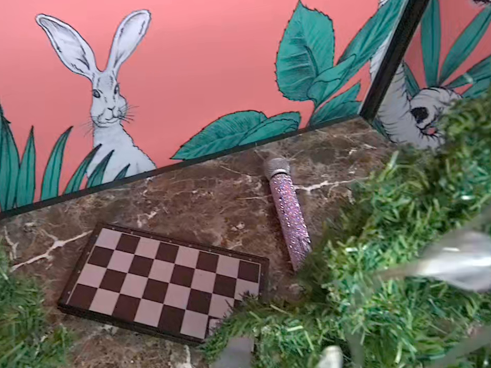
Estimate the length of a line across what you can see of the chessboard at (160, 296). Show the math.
Actual size ≈ 13.8 cm
Endpoints: (152, 334), (174, 240)
Size in pixels = √((174 − 152)² + (334 − 240)²) = 97 px
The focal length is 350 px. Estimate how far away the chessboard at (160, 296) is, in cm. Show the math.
Depth = focal length × actual size / size in pixels = 350 × 13.8 / 97 = 49.8 cm
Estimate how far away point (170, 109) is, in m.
0.672
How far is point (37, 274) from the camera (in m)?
0.537
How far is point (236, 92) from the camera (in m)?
0.720
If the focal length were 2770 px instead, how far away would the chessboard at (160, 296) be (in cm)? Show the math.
Depth = focal length × actual size / size in pixels = 2770 × 13.8 / 97 = 394.1 cm
